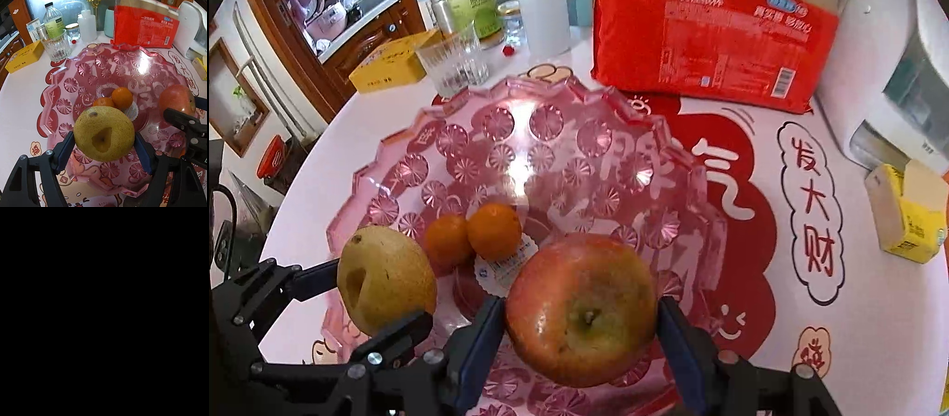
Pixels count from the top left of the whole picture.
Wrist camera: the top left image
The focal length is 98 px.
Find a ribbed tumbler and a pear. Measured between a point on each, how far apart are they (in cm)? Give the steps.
Ribbed tumbler: at (56, 47), depth ≈ 22.2 cm
Pear: at (103, 133), depth ≈ 9.3 cm
Difference across the image ≈ 24.1 cm
Depth difference = 22.2 - 9.3 = 12.9 cm
Total distance = sqrt(difference across the image^2 + depth difference^2) = sqrt(24.1^2 + 12.9^2) = 27.3 cm
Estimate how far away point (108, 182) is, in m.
0.142
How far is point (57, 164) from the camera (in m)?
0.062
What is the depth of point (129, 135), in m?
0.094
